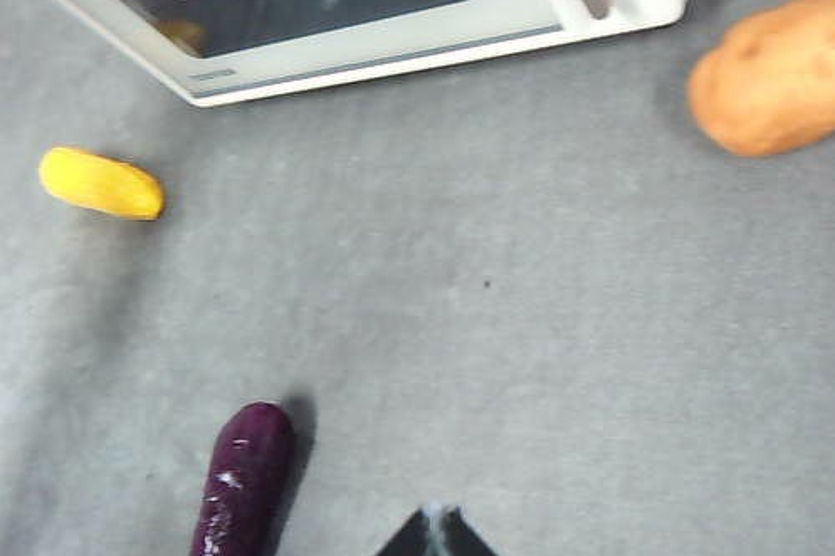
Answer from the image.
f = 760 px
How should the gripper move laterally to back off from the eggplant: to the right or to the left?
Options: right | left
right
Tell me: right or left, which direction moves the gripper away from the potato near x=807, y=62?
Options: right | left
left
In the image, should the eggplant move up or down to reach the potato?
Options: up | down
up
